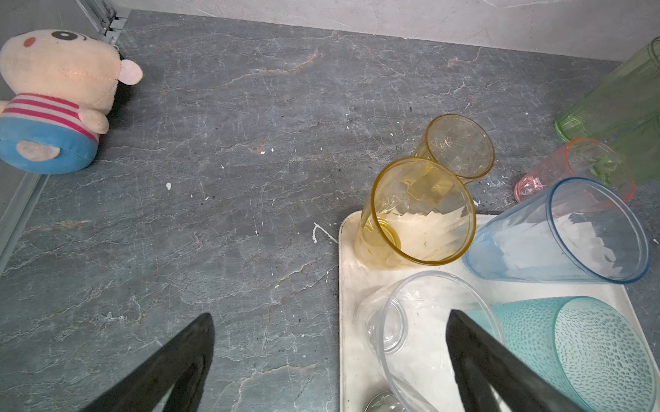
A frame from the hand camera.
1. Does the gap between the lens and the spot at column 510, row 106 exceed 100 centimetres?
nope
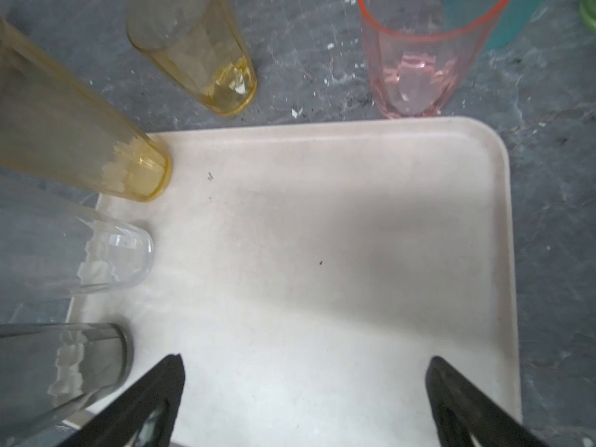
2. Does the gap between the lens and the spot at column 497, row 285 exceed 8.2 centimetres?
yep
